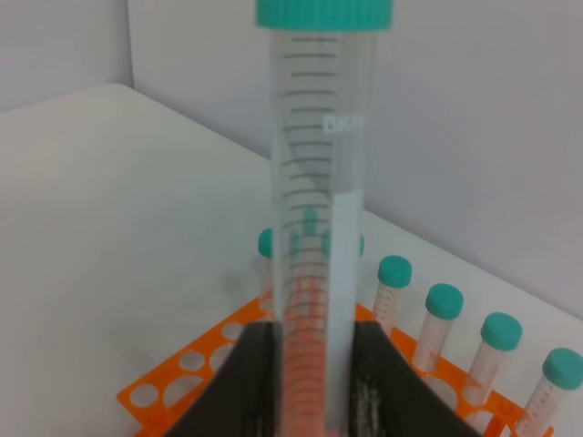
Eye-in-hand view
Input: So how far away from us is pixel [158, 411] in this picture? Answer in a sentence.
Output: It's roughly 33.9 cm from the lens.
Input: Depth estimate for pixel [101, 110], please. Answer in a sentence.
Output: The camera is 75.4 cm from pixel [101, 110].
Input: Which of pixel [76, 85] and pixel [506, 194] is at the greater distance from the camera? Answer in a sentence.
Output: Pixel [76, 85] is deeper.
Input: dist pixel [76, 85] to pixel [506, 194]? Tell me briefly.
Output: Roughly 59.7 cm in a straight line.
